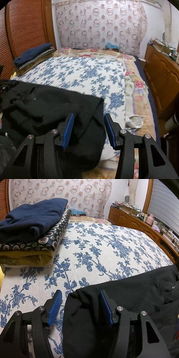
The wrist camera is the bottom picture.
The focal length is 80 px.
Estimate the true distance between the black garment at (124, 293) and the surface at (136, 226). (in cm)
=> 164.5 centimeters
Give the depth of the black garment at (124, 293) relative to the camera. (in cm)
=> 12.4 centimeters
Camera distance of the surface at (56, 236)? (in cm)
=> 12.7 centimeters
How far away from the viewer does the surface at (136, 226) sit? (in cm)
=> 128.1 centimeters
